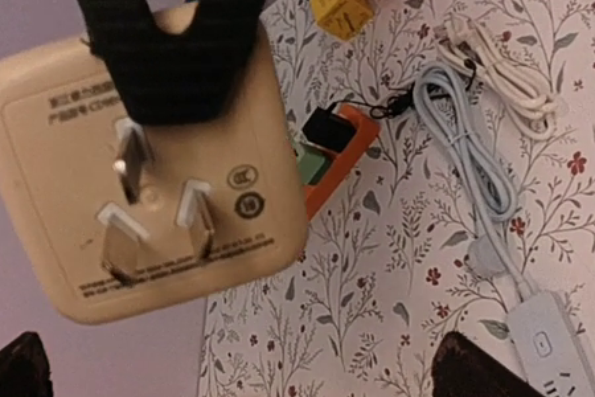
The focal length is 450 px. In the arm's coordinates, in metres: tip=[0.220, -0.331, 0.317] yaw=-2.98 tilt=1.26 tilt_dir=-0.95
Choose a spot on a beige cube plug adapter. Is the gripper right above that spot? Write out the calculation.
Beige cube plug adapter: at (139, 220)
Where the gripper would land: (577, 343)
Offset right in the picture ≈ 0.015 m, ignoring height (the point only appears left of the landing spot because of the viewpoint)
Offset up in the picture ≈ 0.023 m
Picture right, in the arm's axes = (cos(yaw), sin(yaw)) = (cos(-2.98), sin(-2.98)) = (-0.987, -0.161)
Picture up, in the arm's axes = (-sin(yaw), cos(yaw)) = (0.161, -0.987)
Move = offset right × picture right + offset up × picture up = 0.015 × (-0.987, -0.161) + 0.023 × (0.161, -0.987) = (-0.011, -0.025) m
Target = tip + move = (0.220, -0.331) + (-0.011, -0.025) = (0.209, -0.356) m
Distance to move = √((-0.011)² + (-0.025)²) = 0.027 m
Lined up (within 0.02 m)? 0.027 ≥ 0.02, so no
